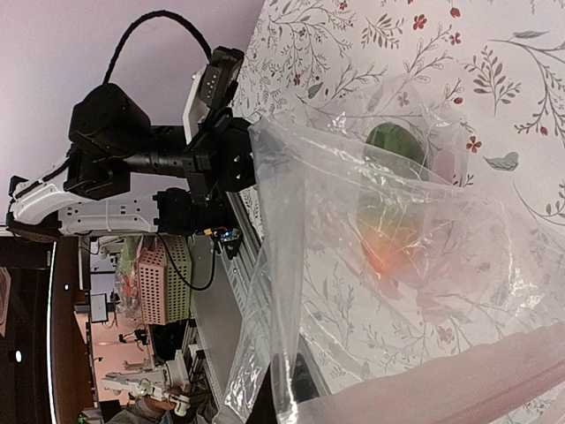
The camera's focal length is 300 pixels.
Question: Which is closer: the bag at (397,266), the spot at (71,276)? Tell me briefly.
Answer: That would be the bag at (397,266).

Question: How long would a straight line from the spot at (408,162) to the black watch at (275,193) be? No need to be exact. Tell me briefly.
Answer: I don't see any black watch in this image.

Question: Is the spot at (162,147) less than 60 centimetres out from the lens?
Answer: yes

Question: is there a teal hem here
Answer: no

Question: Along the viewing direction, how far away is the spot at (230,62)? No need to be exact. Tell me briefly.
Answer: Maybe 23 centimetres.

